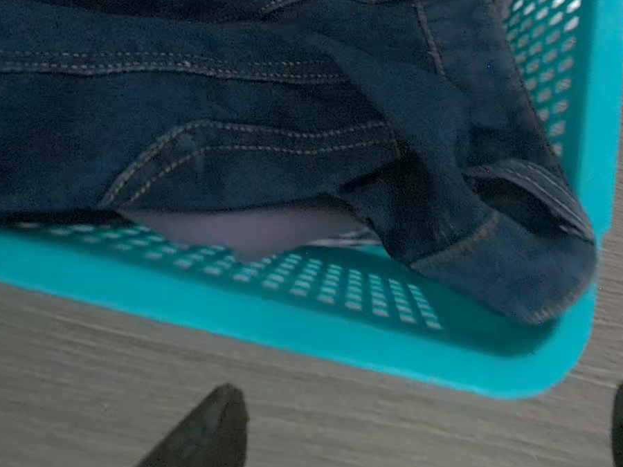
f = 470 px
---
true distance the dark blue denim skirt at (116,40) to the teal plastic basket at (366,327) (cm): 14.6
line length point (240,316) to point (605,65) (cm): 17.2
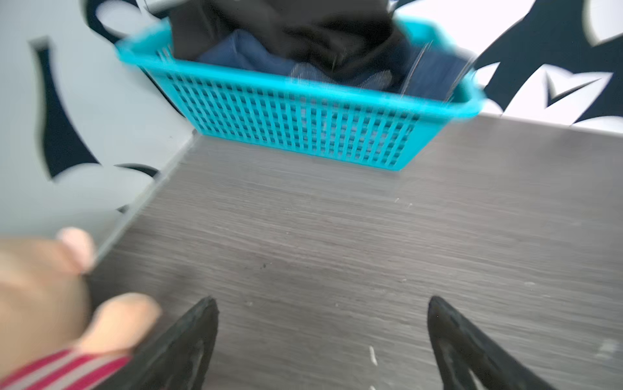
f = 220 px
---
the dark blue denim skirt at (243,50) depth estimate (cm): 19.6
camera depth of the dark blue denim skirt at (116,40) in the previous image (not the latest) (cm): 20.1
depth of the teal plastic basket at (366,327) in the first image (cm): 16.3
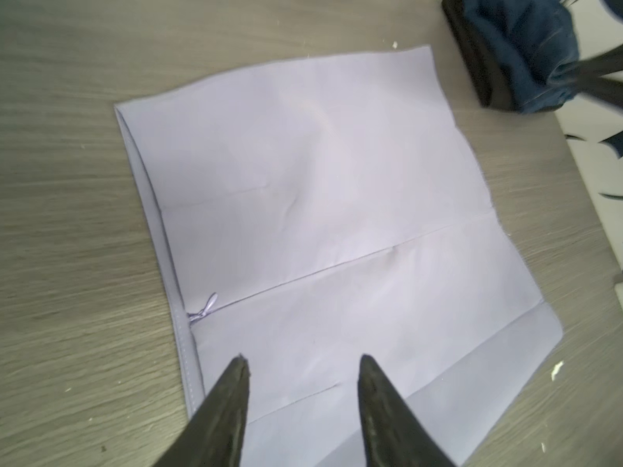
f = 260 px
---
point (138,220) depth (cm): 19.4
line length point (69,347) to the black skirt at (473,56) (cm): 59.9
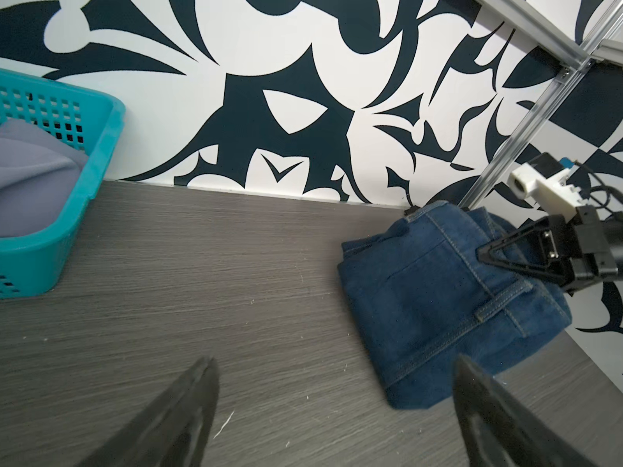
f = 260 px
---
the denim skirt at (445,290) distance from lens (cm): 30.0
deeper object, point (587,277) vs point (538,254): point (538,254)
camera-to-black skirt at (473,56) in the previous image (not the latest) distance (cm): 42.7
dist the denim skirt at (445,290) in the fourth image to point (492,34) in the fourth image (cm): 48.7
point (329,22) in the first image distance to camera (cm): 21.7
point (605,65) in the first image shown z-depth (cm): 17.0
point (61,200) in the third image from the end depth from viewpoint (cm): 21.9
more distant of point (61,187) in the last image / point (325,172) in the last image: point (325,172) in the last image
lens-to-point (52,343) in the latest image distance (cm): 26.0
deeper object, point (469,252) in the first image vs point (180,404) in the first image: point (180,404) in the first image
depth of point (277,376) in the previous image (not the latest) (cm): 21.2
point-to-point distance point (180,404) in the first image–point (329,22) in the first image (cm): 19.0
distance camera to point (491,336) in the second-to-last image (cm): 31.8
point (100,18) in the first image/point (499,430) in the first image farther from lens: point (499,430) in the first image
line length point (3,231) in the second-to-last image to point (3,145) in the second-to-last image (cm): 5.7
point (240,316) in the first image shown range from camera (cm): 16.5
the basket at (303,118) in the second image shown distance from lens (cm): 23.0
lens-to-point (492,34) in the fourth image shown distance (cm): 46.1
